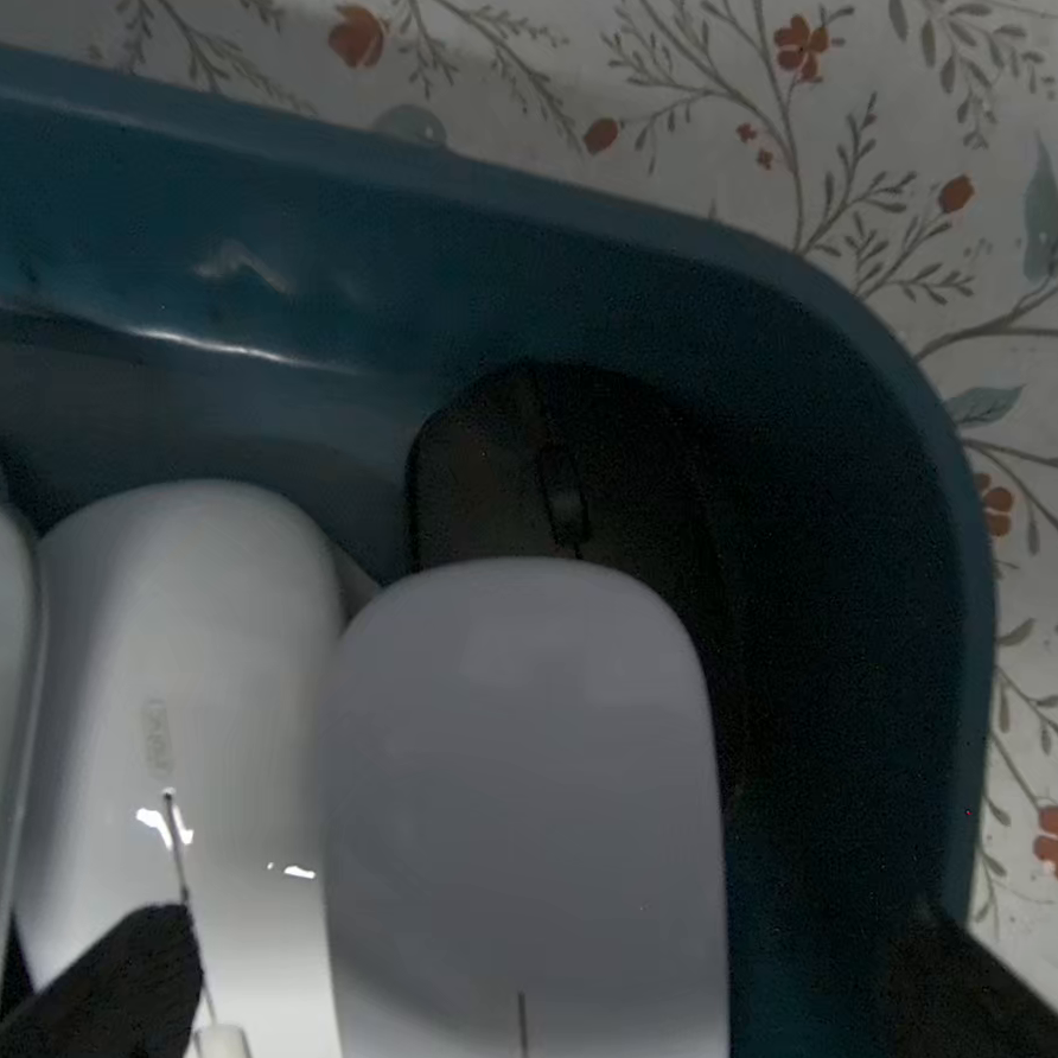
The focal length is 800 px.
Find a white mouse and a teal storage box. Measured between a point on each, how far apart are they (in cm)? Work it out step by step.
White mouse: at (530, 785), depth ≈ 11.2 cm
Teal storage box: at (209, 206), depth ≈ 11.4 cm
Offset across the image ≈ 8.9 cm
Depth offset = 11.4 − 11.2 = 0.2 cm
Straight-line distance = √(offset across the image² + depth offset²) = √(8.9² + 0.2²) = 8.9 cm
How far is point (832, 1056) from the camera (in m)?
0.129
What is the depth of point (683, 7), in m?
0.183
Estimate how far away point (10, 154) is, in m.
0.106
